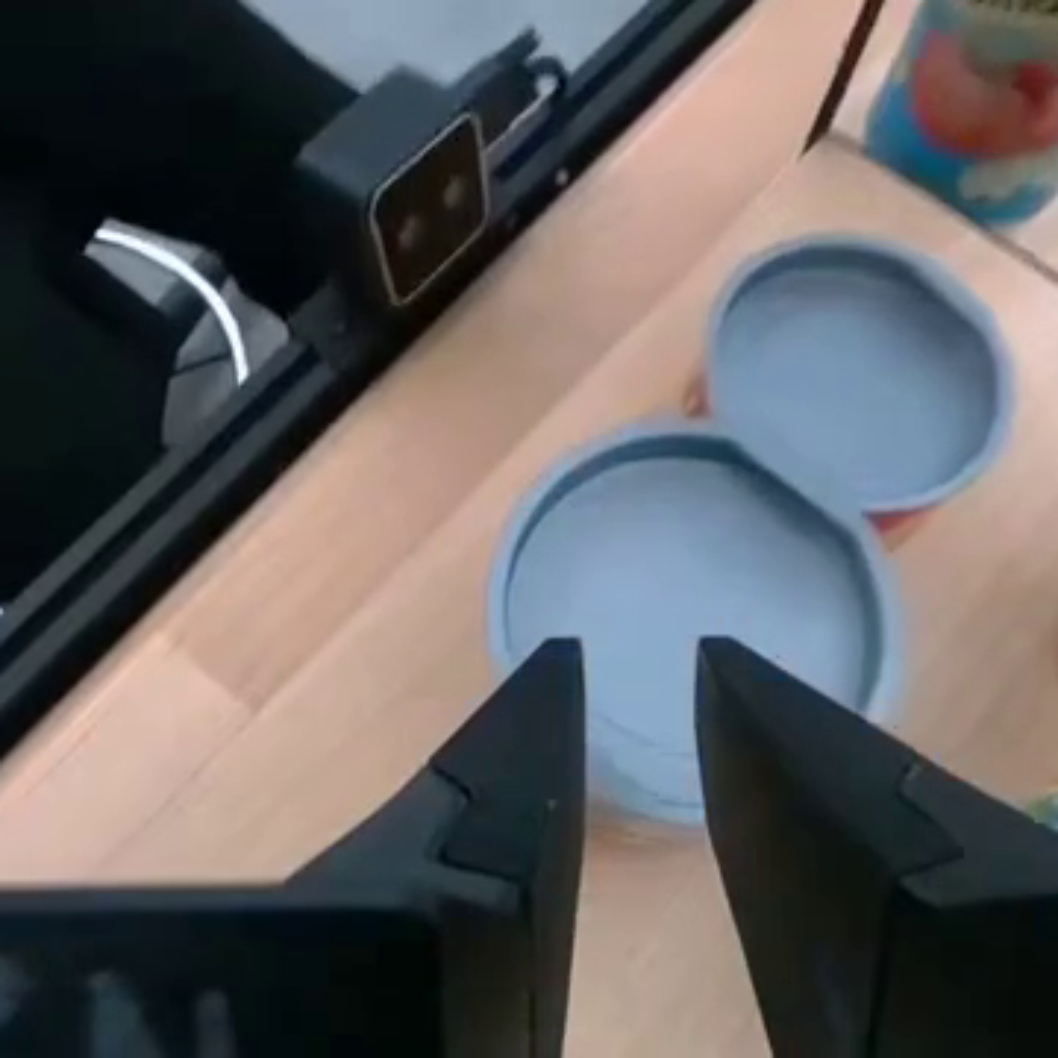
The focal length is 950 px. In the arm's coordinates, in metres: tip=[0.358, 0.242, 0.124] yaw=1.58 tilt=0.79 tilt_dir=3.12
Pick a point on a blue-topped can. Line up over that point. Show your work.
Blue-topped can: pixel (1012, 77)
Spot straight below the gripper: (626, 750)
Gap right in the image ≈ 0.112 m
Gap up in the image ≈ 0.187 m
Image right, in the arm's axes = (cos(yaw), sin(yaw)) = (cos(1.58), sin(1.58)) = (-0.009, 1.000)
Image up, in the arm's axes = (-sin(yaw), cos(yaw)) = (-1.000, -0.009)
Move = gap right · image right + gap up · image up = 0.112 · (-0.009, 1.000) + 0.187 · (-1.000, -0.009) = (-0.188, 0.110) m
Target = tip + move = (0.358, 0.242) + (-0.188, 0.110) = (0.170, 0.352) m
Length of the move = √((-0.188)² + 0.110²) = 0.218 m
Lined up to begin with (within 0.02 m)? 0.218 ≥ 0.02, so no
